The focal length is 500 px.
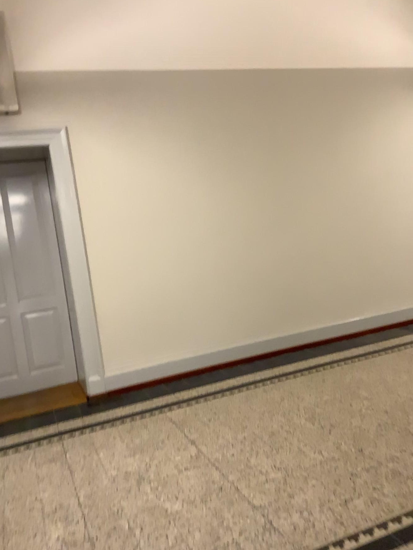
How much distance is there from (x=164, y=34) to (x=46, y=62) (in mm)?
1126

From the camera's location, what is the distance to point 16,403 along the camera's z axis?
4603mm

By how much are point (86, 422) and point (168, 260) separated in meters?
1.67

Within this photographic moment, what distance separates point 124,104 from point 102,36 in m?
0.63

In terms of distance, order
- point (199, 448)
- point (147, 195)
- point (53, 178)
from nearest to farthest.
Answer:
point (199, 448) < point (53, 178) < point (147, 195)

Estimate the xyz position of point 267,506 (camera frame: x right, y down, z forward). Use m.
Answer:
(0.31, 1.17, 2.56)

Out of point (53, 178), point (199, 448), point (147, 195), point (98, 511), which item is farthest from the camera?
point (147, 195)

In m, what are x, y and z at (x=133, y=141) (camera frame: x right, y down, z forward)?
(-0.69, -1.27, 4.73)

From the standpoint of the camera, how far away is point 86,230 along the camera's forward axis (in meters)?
4.61

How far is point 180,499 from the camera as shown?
2.73 meters

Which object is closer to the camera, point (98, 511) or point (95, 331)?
point (98, 511)

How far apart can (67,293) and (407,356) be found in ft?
10.6

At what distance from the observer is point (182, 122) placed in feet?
16.1

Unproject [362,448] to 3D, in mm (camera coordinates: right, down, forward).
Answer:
(948, 1049, 3056)

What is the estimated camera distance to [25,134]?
14.2 feet

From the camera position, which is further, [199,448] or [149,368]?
[149,368]

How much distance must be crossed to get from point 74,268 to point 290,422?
231 centimetres

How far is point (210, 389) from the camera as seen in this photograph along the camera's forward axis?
4.57m

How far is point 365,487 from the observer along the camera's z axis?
2626 mm

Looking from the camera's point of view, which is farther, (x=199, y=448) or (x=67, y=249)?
(x=67, y=249)

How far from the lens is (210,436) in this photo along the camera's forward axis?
352 centimetres

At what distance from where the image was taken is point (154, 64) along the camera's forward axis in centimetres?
476

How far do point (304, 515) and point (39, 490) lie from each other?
1.59 meters
